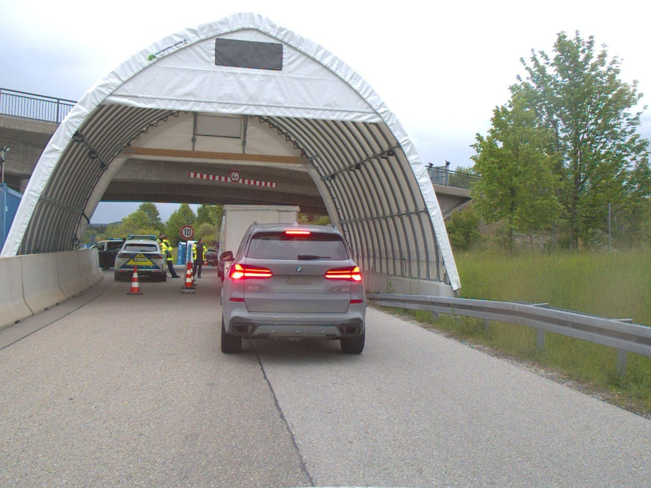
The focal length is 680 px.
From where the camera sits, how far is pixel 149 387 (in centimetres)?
708

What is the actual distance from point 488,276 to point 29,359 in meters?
11.8

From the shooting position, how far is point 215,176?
38498mm

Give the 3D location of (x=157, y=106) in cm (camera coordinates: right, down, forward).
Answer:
(-386, -302, 1548)

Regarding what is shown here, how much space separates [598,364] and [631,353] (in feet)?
2.41

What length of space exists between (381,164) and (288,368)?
39.9 ft

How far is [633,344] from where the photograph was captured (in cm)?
737

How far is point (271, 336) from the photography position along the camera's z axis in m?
8.73

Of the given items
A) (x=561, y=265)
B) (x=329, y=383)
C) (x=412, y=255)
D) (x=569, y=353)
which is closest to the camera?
(x=329, y=383)

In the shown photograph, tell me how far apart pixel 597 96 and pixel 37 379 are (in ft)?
103

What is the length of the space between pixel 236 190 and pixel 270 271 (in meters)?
37.3

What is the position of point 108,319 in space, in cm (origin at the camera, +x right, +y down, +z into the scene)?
(-417, 138, 1298)

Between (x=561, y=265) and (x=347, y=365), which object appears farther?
(x=561, y=265)

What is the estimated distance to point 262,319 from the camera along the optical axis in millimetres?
8415

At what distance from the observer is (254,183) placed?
132ft

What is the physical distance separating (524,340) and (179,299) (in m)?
9.49

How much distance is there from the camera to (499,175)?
85.6 feet

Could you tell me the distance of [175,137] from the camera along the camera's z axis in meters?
25.3

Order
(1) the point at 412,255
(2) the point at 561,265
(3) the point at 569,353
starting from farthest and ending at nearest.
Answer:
(1) the point at 412,255 → (2) the point at 561,265 → (3) the point at 569,353

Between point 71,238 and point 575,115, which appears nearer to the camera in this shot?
point 71,238

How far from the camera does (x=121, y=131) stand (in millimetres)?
21837

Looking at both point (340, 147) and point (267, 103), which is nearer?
point (267, 103)

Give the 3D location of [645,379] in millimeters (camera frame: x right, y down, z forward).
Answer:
(3623, 1461, 7666)
